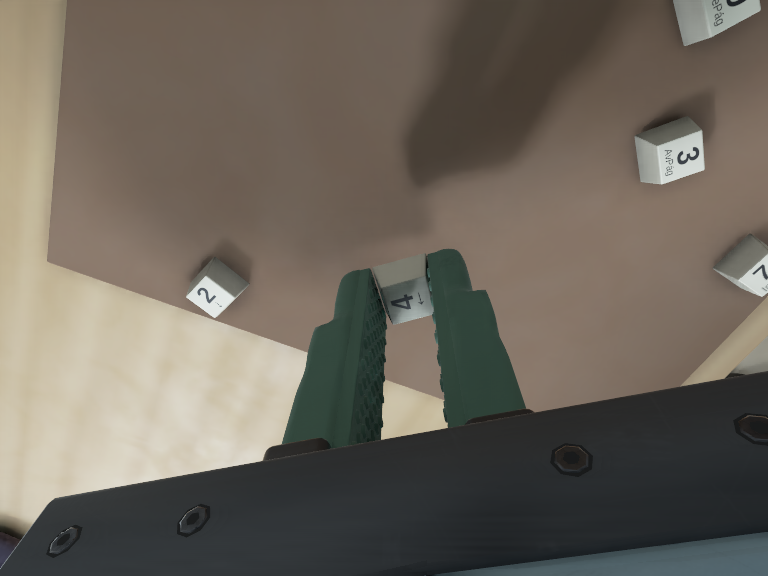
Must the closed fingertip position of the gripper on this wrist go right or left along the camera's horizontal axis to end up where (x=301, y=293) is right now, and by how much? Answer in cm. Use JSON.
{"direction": "left", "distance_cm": 4.2}

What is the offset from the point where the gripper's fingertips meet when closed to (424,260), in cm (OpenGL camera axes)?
(0.5, 0.8, 0.8)

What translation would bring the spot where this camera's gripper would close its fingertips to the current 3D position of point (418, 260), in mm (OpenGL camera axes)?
(4, 8, 7)

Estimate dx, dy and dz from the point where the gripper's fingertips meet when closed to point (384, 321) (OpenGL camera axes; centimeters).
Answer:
(-0.7, -1.1, 0.3)

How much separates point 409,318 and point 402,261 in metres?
0.018

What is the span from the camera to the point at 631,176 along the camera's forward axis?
169mm

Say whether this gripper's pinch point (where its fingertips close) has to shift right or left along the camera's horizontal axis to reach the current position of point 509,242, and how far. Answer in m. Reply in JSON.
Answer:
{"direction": "right", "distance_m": 0.042}

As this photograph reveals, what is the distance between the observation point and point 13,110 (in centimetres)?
17.0

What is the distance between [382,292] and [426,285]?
0.013 metres

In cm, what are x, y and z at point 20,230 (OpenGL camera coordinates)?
(-15.2, 2.4, -19.3)

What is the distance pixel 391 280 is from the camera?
5.54 inches

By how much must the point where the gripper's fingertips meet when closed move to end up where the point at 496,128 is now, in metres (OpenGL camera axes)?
(0.032, 0.055, -0.009)

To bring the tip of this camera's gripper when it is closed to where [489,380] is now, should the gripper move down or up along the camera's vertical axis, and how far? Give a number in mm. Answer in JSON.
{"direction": "down", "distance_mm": 18}

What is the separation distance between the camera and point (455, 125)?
16.2 centimetres

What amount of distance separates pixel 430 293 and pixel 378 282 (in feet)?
0.053

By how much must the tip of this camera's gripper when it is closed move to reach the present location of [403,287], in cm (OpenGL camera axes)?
(-0.1, 0.0, 1.3)

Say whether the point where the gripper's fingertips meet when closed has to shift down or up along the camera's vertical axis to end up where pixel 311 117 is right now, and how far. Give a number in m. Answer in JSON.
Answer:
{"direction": "up", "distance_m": 0.059}

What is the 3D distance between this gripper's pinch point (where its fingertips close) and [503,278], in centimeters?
5.6

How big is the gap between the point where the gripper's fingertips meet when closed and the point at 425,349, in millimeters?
64

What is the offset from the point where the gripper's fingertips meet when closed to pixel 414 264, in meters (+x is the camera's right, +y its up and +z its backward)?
(0.002, 0.007, 0.008)
